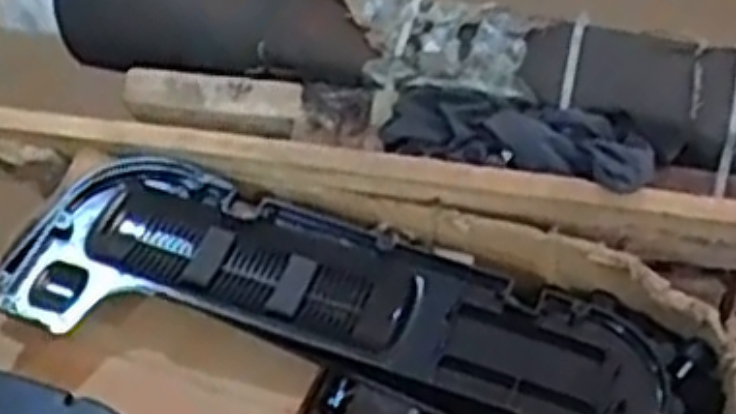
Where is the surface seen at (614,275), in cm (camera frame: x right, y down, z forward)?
(19.8, 5.5, 92.9)

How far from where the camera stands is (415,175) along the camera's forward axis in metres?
0.96

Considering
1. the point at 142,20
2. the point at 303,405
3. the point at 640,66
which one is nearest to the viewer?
the point at 303,405

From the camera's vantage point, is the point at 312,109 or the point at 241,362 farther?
the point at 312,109

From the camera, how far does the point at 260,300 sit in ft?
3.01

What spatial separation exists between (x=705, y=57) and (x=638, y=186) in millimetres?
155

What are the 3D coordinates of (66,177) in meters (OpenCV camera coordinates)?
(-0.262, -0.026, 1.044)

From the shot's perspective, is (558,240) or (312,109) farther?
(312,109)

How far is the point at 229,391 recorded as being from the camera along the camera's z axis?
2.914ft

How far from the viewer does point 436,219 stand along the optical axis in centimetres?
97.1

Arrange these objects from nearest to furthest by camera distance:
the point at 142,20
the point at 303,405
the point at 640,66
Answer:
1. the point at 303,405
2. the point at 640,66
3. the point at 142,20

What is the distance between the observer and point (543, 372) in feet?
2.85

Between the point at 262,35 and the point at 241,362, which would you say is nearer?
the point at 241,362

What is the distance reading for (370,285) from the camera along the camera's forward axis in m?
0.92

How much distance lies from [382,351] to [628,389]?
0.19 metres

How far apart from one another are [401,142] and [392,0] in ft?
0.47

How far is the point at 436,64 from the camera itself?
1.03 meters

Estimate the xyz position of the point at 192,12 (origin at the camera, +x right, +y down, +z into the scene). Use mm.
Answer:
(-164, -183, 1117)

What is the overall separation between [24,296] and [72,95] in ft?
4.14

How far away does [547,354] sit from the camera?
0.88 metres

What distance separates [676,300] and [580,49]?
10.12 inches

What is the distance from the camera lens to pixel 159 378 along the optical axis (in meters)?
0.90

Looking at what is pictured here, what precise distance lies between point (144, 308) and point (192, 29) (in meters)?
0.34
